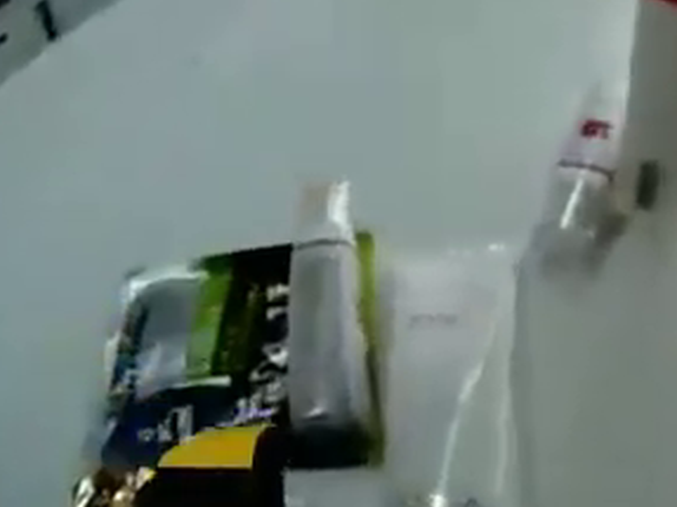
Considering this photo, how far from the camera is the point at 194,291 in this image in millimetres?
268

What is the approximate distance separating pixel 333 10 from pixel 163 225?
0.955ft

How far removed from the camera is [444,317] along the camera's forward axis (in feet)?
0.652

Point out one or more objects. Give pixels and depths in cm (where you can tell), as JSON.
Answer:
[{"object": "white tabletop", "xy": [312, 62], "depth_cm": 40.3}, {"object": "small clear bottle", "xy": [579, 182]}, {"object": "white tube", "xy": [451, 458], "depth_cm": 15.0}, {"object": "slimmer tube", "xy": [326, 331], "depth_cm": 19.3}, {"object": "green sachet", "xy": [196, 352], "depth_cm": 24.0}]

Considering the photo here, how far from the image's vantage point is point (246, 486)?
0.085 meters

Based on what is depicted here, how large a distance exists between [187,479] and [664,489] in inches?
6.15

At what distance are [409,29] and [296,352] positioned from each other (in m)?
0.318

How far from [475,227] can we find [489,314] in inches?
2.46

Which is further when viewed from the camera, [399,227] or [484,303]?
[399,227]

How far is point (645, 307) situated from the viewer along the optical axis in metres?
0.184

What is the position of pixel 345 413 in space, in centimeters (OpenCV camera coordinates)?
(0.0, 5.7, 17.4)

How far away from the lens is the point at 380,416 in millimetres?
190

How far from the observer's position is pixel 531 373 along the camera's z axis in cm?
18.6

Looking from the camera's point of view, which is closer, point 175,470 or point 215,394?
point 175,470

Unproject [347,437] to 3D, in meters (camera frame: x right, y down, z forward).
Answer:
(0.000, 0.068, 0.179)

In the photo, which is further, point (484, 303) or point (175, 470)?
point (484, 303)

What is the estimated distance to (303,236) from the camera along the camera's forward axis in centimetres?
22.7

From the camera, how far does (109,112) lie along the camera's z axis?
47.4cm
